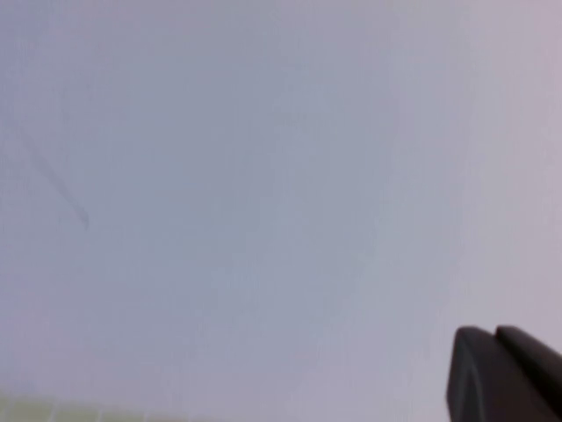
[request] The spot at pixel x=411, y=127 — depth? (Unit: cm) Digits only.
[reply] 32.3
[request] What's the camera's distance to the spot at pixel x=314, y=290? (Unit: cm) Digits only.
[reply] 34.9
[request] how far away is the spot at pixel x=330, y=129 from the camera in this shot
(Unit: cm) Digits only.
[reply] 32.2
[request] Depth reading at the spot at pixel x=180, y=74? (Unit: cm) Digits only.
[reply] 31.1
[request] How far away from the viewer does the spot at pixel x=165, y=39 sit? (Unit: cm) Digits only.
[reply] 30.6
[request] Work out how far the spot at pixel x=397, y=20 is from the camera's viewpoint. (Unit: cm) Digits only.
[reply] 30.7
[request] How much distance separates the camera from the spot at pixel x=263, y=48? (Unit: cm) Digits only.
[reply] 30.9
